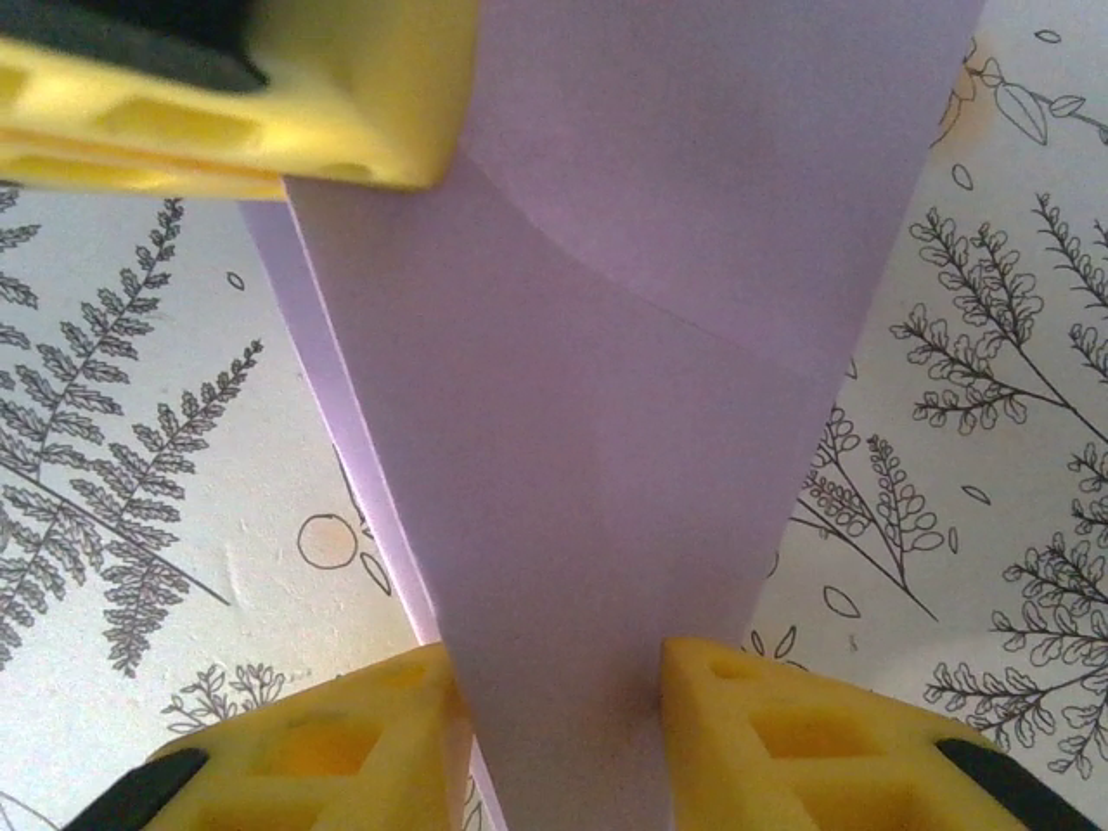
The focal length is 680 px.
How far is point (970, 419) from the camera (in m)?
0.104
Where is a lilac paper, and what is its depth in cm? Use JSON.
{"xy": [591, 338], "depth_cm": 9.2}
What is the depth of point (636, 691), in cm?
9.3
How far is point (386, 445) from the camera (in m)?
0.076
